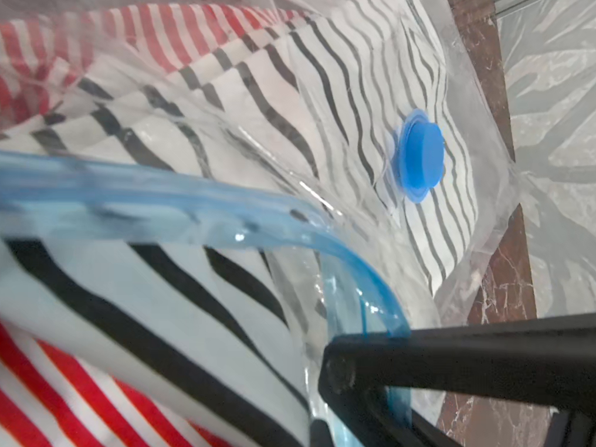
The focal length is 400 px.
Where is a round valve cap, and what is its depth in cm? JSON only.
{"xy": [421, 163], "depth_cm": 26.5}
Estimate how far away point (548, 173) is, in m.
0.543
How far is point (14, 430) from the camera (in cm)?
11.9
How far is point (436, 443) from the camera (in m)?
0.106
